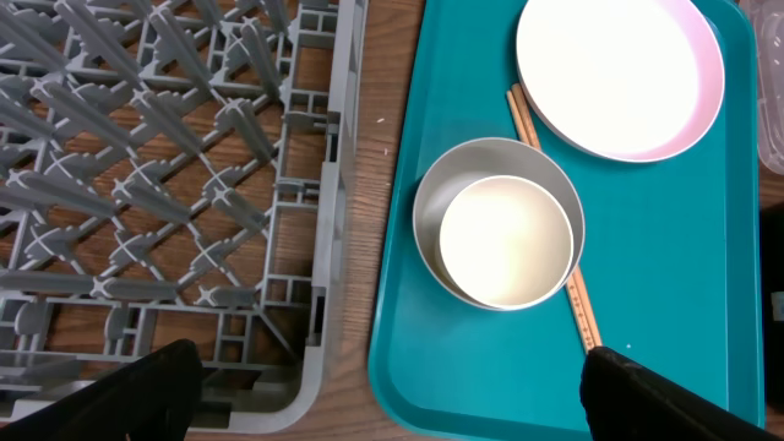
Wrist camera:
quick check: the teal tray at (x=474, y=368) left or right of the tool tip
right
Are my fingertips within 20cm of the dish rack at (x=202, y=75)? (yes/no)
no
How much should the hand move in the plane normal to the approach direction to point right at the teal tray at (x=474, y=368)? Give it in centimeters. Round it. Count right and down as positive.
[6, 16]
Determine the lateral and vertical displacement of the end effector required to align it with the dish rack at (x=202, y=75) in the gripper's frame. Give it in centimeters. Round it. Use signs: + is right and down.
[-14, -4]
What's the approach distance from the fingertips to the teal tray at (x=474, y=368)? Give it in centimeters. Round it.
15
